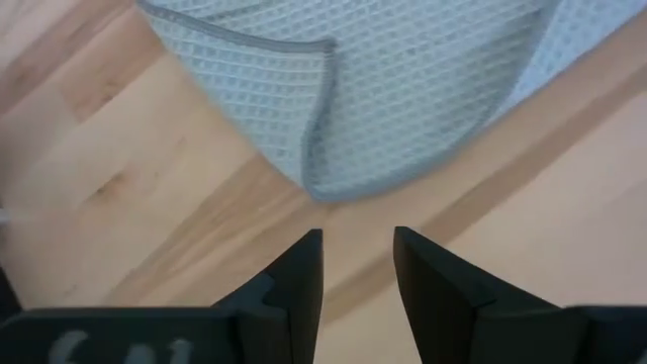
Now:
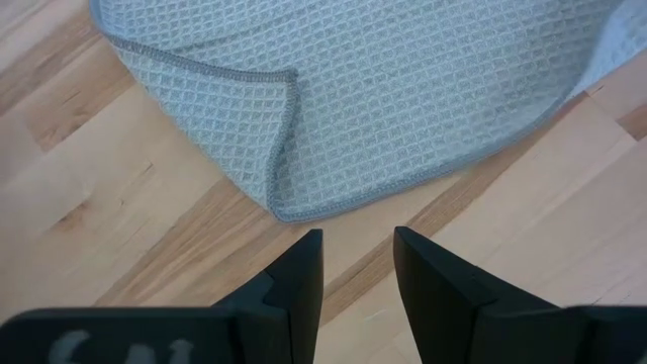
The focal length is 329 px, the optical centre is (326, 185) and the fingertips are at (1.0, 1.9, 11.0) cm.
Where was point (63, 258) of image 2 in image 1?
[99, 229]
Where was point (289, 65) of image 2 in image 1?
[328, 34]
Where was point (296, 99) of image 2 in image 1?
[333, 71]
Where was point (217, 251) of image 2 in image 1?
[250, 228]
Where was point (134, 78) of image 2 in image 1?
[166, 47]
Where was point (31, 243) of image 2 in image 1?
[69, 214]
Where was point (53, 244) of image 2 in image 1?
[89, 215]
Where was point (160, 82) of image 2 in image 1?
[192, 52]
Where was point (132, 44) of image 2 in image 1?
[164, 11]
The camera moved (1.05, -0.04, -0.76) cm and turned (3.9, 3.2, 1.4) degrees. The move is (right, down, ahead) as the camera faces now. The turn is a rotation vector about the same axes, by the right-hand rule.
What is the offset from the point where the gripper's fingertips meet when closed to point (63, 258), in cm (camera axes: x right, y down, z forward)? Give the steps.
Same point in image 1: (99, 229)
Lens distortion: small
Without the rotation = (99, 229) rotated by (-3.9, -3.2, -1.4) degrees = (69, 261)
Shift in x = 69 − 63 = 6 px, too small to triangulate
Estimated depth ≈ 20.5 cm
Right of the camera ≈ -16.7 cm
Down from the camera ≈ 4.6 cm
Offset = (right, down, depth) − fingertips = (-16.7, 4.6, 20.5) − (1.0, 1.9, 11.0) = (-17.7, 2.7, 9.5) cm
Between the fingers? no
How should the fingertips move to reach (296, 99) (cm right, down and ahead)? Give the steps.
Same point in image 1: (333, 71)
Lens distortion: small
Without the rotation = (333, 71) rotated by (-3.9, -3.2, -1.4) degrees = (312, 96)
Shift in x = 312 − 296 = 16 px
Pixels from centre = 312 − 326 = -14 px
Depth = (focal length × move right − pixels from centre × move ahead) / shift = (329 × 1.05 − (-14) × (-0.76)) / 16 = (345.45 − 10.64) / 16 = 334.81 / 16 = 20.9 cm
Right of the camera = (x − centre x) × depth / focal length = (296 − 326) × 20.9 / 329 = -1.9 cm
Down from the camera = (y − centre y) × depth / focal length = (99 − 185) × 20.9 / 329 = -5.5 cm
Offset = (right, down, depth) − fingertips = (-1.9, -5.5, 20.9) − (1.0, 1.9, 11.0) = (-2.9, -7.4, 9.9) cm
Between the fingers? no
